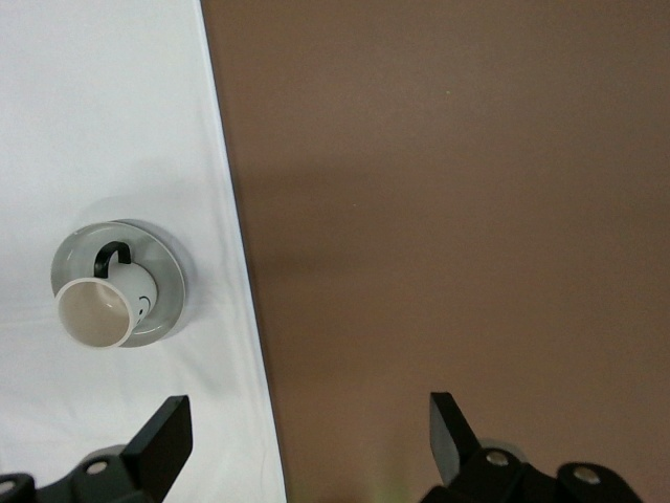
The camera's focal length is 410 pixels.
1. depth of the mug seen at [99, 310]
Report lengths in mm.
The distance between the camera and the mug seen at [99, 310] comes out to 542 mm.
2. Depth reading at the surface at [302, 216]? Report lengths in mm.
The range from the camera to the surface at [302, 216] is 542 mm.
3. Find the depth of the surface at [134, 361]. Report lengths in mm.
The surface at [134, 361] has a depth from the camera of 608 mm.
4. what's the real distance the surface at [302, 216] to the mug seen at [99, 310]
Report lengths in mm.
The vector from the surface at [302, 216] to the mug seen at [99, 310] has a length of 301 mm.
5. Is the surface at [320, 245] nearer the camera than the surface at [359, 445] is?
yes
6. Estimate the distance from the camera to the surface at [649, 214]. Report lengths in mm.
The surface at [649, 214] appears at a camera distance of 530 mm.
